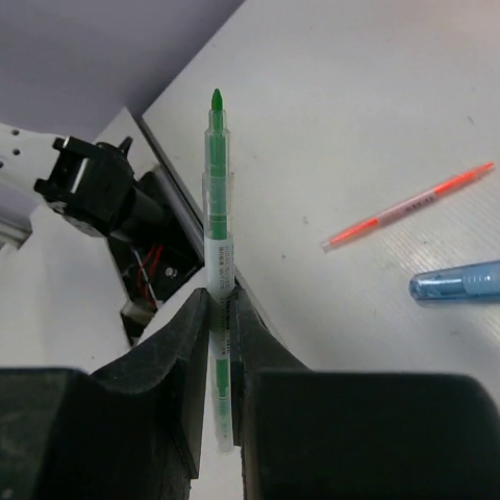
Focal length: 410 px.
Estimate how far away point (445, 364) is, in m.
0.274
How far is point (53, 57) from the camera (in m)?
0.604
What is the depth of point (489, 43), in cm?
34.8
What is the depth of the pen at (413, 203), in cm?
31.6
